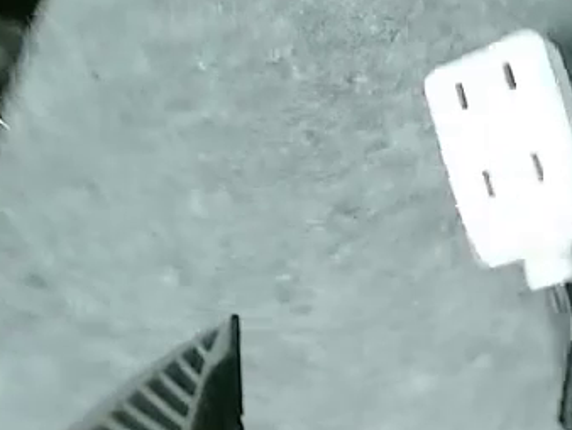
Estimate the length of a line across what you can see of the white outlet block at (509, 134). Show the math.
Real size ≈ 5.9 cm
Endpoints: (481, 48), (560, 285)
Size in the image = √((560 − 481)² + (285 − 48)²) = 250 px
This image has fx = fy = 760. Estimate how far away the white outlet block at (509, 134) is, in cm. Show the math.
Depth = focal length × real size ÷ size in the image = 760 × 5.9 ÷ 250 = 17.9 cm
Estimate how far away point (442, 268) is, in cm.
20.2
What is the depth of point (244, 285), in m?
0.237
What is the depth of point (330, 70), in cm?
23.0
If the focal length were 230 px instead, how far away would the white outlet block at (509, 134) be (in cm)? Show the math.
Depth = focal length × real size ÷ size in the image = 230 × 5.9 ÷ 250 = 5.4 cm
